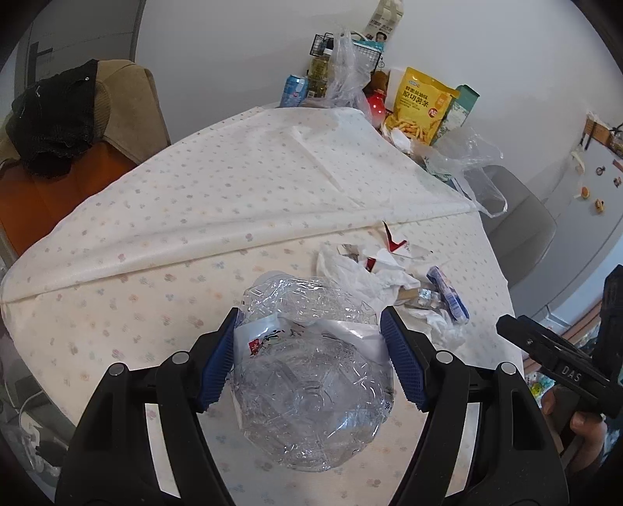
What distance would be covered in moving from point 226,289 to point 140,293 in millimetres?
82

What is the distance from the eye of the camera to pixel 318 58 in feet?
2.00

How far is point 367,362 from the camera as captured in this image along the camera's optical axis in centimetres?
9.4

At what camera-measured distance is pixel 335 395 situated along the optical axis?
0.271ft

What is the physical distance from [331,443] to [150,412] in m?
0.14

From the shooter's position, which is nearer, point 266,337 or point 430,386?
point 430,386

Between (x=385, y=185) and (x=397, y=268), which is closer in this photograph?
(x=397, y=268)

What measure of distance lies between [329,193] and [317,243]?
0.11 metres

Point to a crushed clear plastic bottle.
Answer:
(307, 389)

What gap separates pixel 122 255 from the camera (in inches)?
6.34

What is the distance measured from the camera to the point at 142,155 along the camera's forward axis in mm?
379

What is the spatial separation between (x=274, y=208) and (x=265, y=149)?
0.17 meters

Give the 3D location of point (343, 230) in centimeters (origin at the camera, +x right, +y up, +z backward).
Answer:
(4.1, 2.4, -30.5)

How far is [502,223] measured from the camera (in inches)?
26.51

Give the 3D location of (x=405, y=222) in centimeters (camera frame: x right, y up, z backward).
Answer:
(15.1, 4.4, -36.2)

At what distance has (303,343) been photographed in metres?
0.09

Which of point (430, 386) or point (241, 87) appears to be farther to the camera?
point (241, 87)

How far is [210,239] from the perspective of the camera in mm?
209

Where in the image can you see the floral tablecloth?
(155, 272)
